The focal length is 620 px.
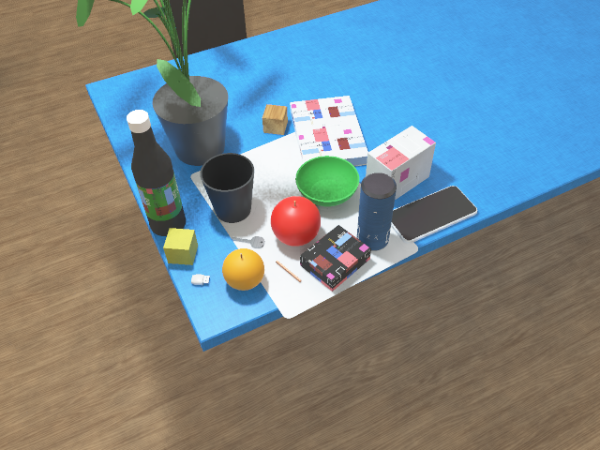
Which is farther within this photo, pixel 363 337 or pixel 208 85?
pixel 363 337

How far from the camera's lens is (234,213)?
3.357 feet

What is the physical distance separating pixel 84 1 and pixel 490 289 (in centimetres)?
127.0

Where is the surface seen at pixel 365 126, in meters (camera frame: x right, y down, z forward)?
(0.127, -0.192, 1.198)

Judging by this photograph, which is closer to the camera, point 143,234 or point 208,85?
point 208,85

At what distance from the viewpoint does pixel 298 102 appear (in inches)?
47.68

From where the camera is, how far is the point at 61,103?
7.426 ft

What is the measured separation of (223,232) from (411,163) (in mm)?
334

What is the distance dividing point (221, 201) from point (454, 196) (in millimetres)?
399

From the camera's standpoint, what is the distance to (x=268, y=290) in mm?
960

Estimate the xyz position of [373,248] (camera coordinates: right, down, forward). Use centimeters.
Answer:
(11.9, 3.9, 99.5)

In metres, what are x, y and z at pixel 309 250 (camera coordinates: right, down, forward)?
(0.016, 0.040, 0.970)

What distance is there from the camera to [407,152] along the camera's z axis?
1028 millimetres

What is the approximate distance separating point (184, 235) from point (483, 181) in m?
0.532

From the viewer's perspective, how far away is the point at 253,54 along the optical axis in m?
1.353

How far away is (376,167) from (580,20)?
29.76 inches

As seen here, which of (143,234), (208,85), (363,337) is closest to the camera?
(208,85)

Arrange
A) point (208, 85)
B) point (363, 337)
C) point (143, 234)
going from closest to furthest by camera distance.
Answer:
point (208, 85), point (363, 337), point (143, 234)

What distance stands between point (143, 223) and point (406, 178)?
3.506 feet

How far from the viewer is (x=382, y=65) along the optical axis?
1.322m

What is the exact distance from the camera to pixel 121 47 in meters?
2.480

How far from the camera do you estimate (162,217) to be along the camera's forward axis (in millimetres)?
995
